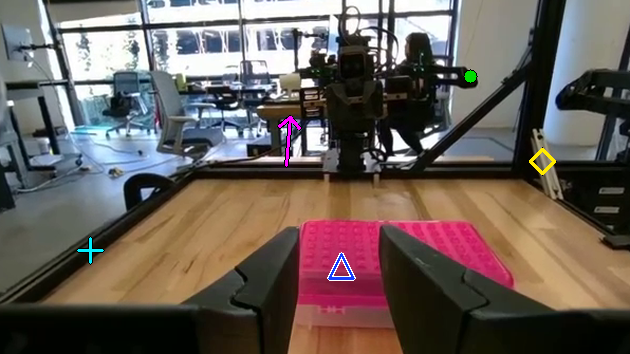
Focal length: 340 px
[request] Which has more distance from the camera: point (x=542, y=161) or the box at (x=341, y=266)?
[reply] point (x=542, y=161)
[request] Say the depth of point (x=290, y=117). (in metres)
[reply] about 1.85 meters
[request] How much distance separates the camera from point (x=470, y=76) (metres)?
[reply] about 1.74 meters
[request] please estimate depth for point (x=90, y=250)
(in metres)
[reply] about 0.47 meters
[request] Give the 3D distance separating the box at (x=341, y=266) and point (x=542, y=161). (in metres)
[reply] about 0.56 meters
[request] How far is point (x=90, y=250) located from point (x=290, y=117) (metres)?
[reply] about 1.46 meters
